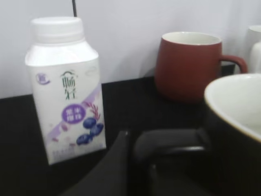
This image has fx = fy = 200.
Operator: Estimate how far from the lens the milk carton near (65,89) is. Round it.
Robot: 0.16 meters.
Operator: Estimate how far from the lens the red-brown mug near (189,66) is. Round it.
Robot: 0.25 meters.
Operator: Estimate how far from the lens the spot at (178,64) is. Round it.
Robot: 0.25 meters.
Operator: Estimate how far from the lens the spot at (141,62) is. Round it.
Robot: 0.35 meters.
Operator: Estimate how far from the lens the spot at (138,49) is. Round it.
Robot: 0.33 meters.
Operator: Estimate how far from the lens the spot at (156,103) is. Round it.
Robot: 0.27 meters.
